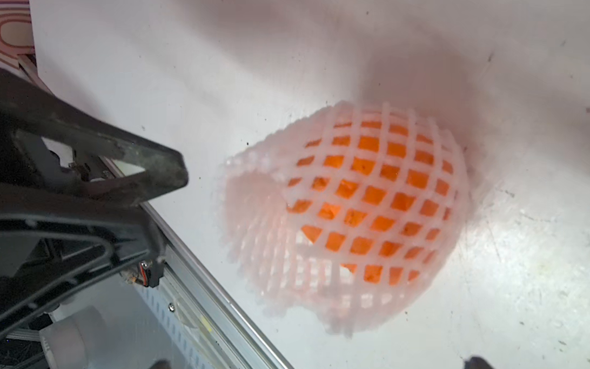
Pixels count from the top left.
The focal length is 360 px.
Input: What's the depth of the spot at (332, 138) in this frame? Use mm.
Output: About 131 mm.
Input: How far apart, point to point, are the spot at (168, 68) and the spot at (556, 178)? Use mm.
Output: Somewhere around 273 mm.
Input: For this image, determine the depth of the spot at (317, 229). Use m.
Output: Looks like 0.125 m.
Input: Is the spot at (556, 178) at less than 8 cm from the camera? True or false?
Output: False
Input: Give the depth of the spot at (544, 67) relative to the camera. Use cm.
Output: Maybe 12.5 cm.
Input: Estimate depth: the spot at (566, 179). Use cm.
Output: I'd say 12.9 cm.
